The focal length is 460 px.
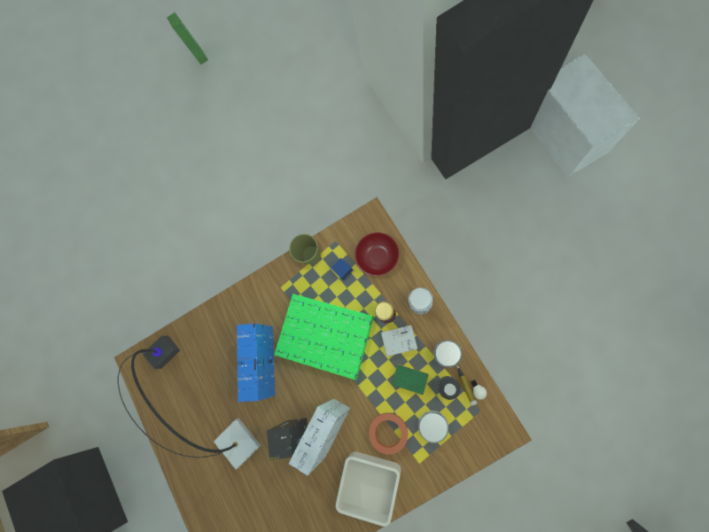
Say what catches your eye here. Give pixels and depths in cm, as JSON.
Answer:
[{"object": "can", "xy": [385, 312], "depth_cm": 127.9}, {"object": "sponge", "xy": [409, 379], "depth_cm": 133.4}, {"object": "bowl", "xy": [377, 254], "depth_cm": 144.7}]

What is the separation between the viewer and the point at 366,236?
4.675 feet

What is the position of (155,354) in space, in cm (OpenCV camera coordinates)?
(-62.8, 27.8, 144.4)

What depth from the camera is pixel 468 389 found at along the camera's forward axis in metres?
1.32

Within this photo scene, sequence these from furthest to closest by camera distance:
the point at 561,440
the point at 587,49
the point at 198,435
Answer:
the point at 587,49, the point at 561,440, the point at 198,435

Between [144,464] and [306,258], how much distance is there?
5.555 ft

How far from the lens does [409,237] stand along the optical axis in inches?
95.06

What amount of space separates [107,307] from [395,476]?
2.02m

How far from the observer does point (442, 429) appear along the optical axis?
1293 mm

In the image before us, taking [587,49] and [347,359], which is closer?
[347,359]

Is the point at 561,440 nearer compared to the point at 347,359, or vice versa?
the point at 347,359

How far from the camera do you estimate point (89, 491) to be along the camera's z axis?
7.340 ft

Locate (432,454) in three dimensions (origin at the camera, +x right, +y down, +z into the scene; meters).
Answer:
(0.223, 0.542, 1.318)

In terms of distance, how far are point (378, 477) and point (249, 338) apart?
54.9 centimetres

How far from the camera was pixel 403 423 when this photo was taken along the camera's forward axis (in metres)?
1.32

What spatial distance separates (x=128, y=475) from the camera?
7.866 feet

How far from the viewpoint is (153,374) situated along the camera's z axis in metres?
1.49

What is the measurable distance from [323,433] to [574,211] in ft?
5.90
